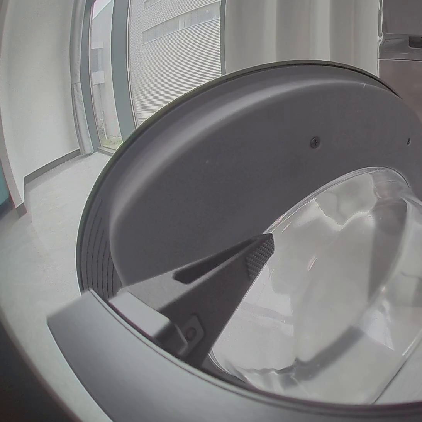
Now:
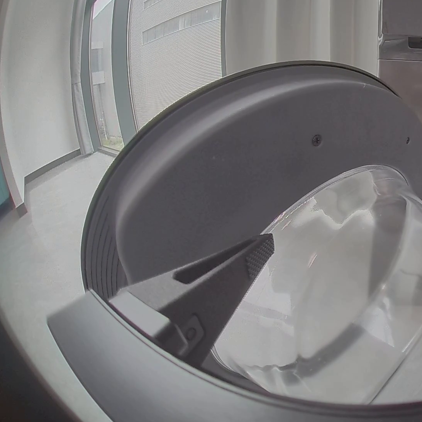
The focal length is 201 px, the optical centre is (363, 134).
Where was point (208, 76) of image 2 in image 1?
[207, 76]
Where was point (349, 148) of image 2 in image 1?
[348, 150]
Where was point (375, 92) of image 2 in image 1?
[375, 92]
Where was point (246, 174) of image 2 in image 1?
[242, 178]
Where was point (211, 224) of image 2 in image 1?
[206, 229]
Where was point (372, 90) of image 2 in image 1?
[372, 91]
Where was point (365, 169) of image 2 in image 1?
[366, 171]
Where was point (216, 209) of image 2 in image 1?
[211, 214]
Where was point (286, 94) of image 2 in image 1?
[282, 95]
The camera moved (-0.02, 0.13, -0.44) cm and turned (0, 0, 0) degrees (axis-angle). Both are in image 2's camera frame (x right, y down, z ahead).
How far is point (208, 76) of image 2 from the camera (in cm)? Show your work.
Match in image 1: (207, 76)
Lens distortion: too large to triangulate
Depth: about 101.5 cm
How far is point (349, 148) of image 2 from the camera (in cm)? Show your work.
Match in image 1: (348, 150)
Lens distortion: small
Without the rotation = (348, 150) rotated by (0, 0, 0) degrees = (348, 150)
Parallax in y = 150 - 148 = 2 px, too small to triangulate
Depth: about 15.3 cm
